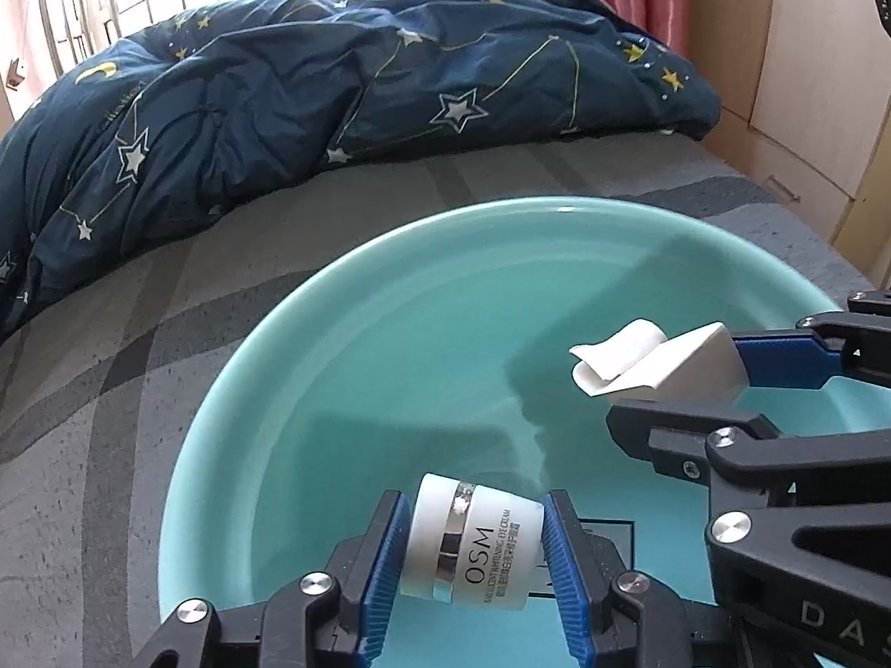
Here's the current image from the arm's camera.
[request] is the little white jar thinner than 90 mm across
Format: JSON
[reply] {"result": true}
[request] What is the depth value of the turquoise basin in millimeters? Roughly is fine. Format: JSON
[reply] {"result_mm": 191}
